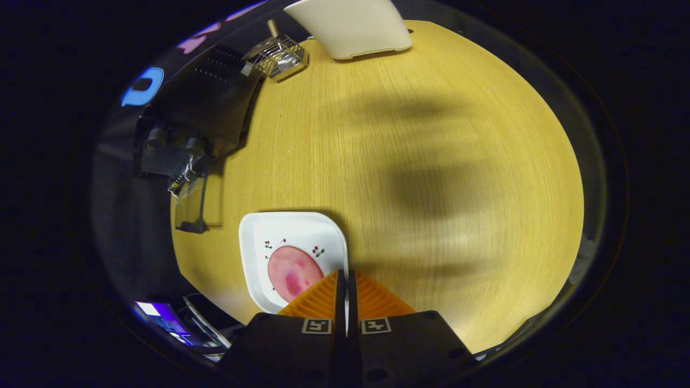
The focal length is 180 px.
the white square plate at x=259, y=237 behind the yellow wooden table at x=404, y=178 (depth) (centimetres):
5.4
depth of the spot at pixel x=444, y=179 (centimetres):
12.2
sensor-to-spot at pixel x=379, y=311 distance (centimetres):
7.9
camera proximity the spot at pixel x=310, y=305 vs the spot at pixel x=232, y=280:
spot at pixel x=310, y=305
depth to the spot at pixel x=303, y=247 (centimetres):
16.5
camera-to-spot at pixel x=431, y=118 distance (centimetres):
12.3
estimated 3D distance, the white square plate at x=259, y=237 to the yellow wooden table at x=404, y=178 (centimetres):
17.8
spatial distance the spot at pixel x=303, y=247 to the spot at pixel x=379, y=311 (centimetres):
10.8
